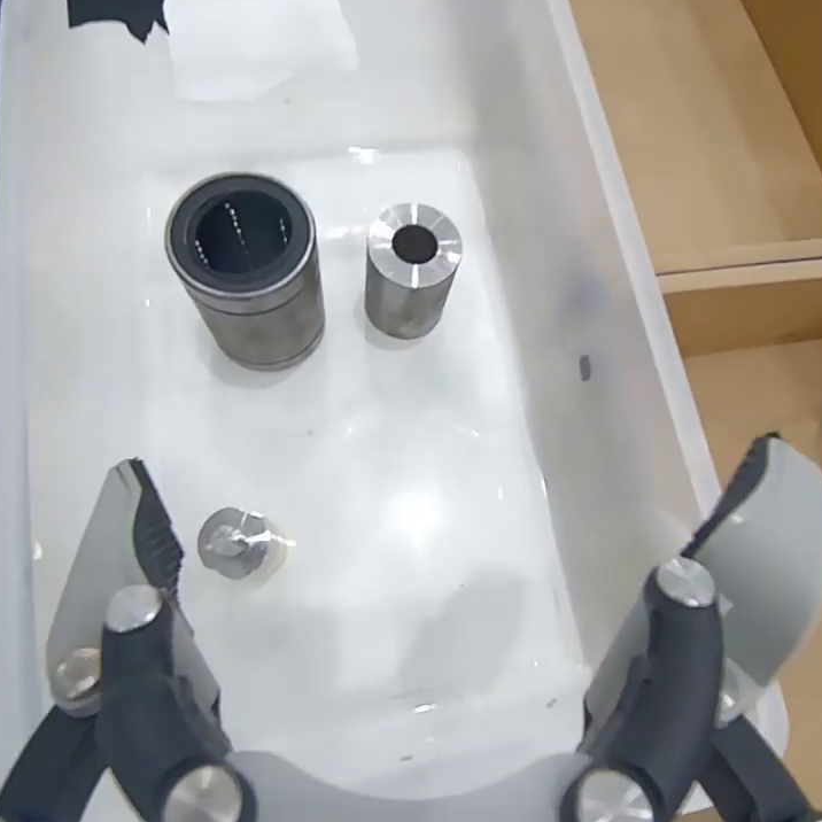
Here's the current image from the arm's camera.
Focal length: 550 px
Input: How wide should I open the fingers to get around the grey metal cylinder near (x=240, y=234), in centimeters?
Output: 4.7
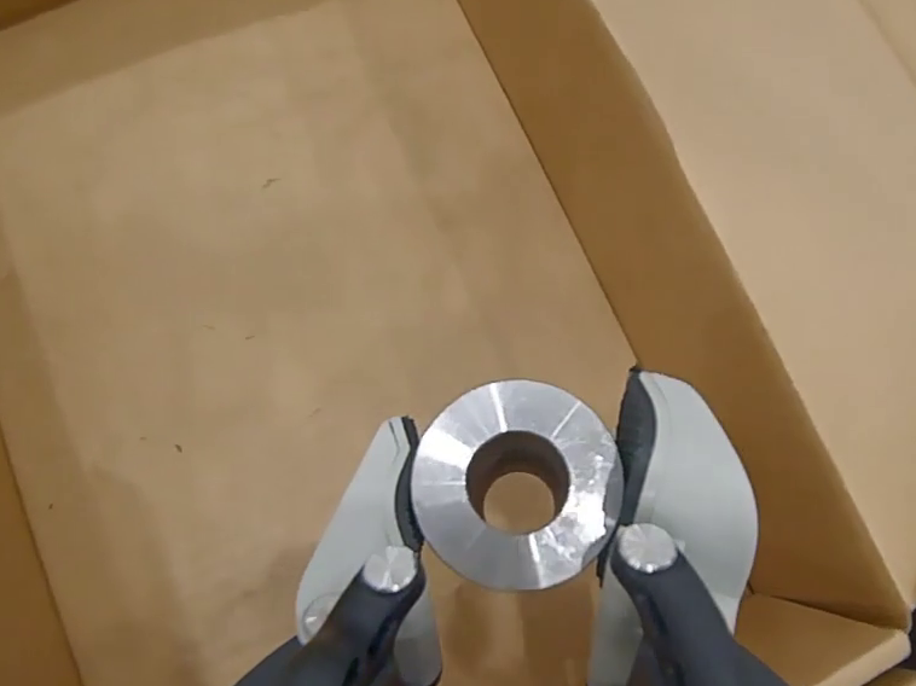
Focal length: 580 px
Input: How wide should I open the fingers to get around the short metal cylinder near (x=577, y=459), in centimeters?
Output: 3.9
